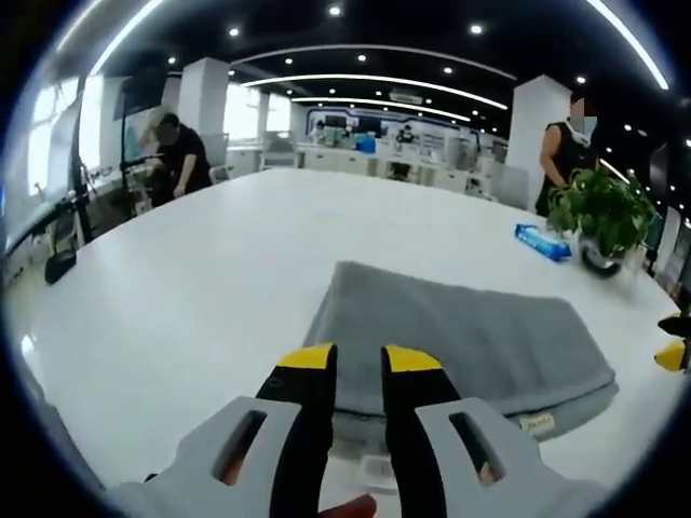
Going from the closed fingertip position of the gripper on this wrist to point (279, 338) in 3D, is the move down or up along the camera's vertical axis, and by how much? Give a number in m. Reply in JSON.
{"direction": "down", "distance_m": 0.024}

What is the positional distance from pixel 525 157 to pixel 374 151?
94.31 inches

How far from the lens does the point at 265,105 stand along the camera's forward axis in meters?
4.917

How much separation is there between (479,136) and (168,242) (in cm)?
677.1

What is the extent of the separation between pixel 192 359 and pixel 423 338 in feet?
0.652

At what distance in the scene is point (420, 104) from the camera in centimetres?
512.5

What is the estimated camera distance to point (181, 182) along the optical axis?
129.7cm

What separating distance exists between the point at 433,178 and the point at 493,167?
31.71 inches

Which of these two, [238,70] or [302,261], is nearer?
[302,261]

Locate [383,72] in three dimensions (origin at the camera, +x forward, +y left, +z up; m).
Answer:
(3.812, -0.630, 3.831)

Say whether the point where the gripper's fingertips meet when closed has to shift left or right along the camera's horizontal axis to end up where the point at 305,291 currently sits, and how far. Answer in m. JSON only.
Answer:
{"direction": "left", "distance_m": 0.051}

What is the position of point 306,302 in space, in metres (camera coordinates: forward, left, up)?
(0.225, 0.049, -0.053)

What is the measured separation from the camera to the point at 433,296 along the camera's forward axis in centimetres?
23.7

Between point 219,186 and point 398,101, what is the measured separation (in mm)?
6175

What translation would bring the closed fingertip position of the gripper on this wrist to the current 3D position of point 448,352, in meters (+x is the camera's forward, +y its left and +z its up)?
(0.049, -0.084, -0.038)

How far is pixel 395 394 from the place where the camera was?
0.229 ft

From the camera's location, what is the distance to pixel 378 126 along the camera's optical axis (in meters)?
5.309

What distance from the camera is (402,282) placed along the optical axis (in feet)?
0.837

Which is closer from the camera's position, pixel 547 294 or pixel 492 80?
pixel 547 294

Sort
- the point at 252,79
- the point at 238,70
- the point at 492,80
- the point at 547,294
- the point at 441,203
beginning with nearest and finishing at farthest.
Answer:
the point at 547,294 → the point at 441,203 → the point at 492,80 → the point at 238,70 → the point at 252,79

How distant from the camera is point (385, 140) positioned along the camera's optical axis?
115.56 inches

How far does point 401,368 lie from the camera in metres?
0.086

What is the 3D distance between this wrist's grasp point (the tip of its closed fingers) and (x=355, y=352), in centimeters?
4.8

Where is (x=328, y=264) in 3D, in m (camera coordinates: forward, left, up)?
(0.295, 0.033, -0.018)

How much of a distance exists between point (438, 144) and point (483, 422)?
643.9cm

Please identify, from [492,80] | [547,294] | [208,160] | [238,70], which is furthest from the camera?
[238,70]

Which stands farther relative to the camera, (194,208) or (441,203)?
(441,203)
